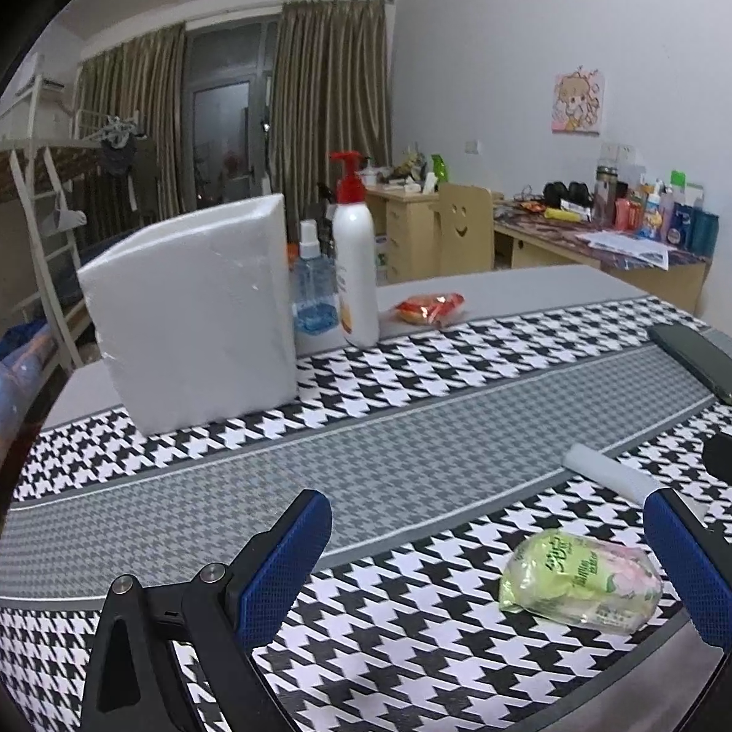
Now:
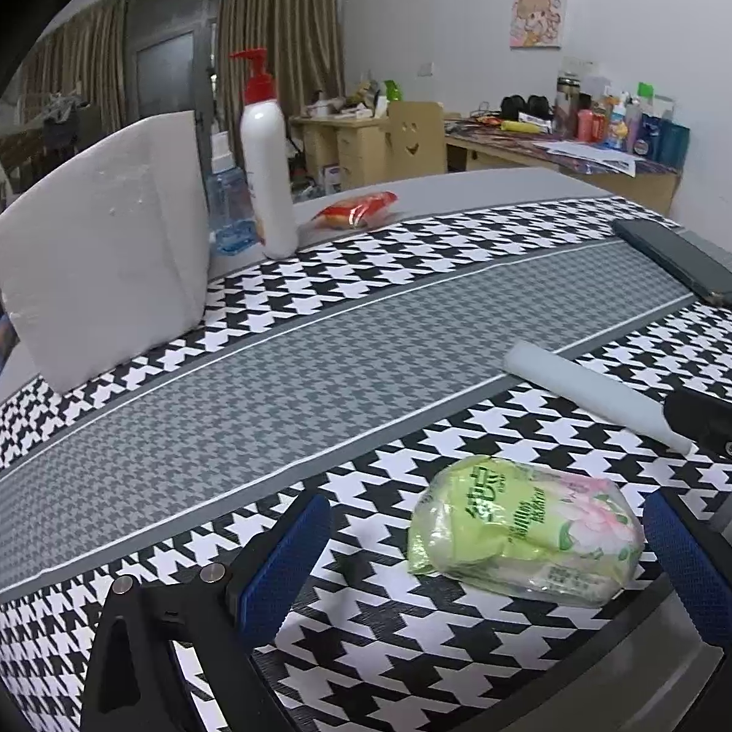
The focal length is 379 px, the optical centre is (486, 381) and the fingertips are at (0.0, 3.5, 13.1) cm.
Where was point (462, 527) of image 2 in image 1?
[542, 576]
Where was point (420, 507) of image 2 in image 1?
[513, 563]
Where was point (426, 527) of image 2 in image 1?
[518, 576]
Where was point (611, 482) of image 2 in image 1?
[640, 550]
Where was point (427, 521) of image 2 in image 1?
[518, 572]
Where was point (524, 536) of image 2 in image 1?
[583, 582]
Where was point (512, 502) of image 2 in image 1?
[576, 560]
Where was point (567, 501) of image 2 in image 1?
[611, 561]
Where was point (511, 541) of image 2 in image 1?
[574, 586]
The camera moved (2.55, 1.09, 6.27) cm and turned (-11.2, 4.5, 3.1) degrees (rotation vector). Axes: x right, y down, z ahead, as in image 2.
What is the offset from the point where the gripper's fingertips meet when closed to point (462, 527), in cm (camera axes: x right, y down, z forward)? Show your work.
In image 1: (542, 576)
Lens distortion: too large to triangulate
Estimated depth ≈ 11.4 cm
Right of the camera ≈ -0.8 cm
Down from the camera ≈ 4.6 cm
Offset = (right, down, depth) - fingertips = (-0.8, 4.6, 11.4) - (0.0, 3.5, 13.1) = (-0.8, 1.1, -1.7) cm
If I closed now, would that point be between the fingertips? yes
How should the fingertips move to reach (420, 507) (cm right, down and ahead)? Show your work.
In image 1: (513, 563)
Lens distortion: too large to triangulate
Estimated depth ≈ 12.2 cm
Right of the camera ≈ -2.2 cm
Down from the camera ≈ 4.3 cm
Offset = (right, down, depth) - fingertips = (-2.2, 4.3, 12.2) - (0.0, 3.5, 13.1) = (-2.2, 0.8, -0.9) cm
If I closed now, would that point be between the fingertips? maybe
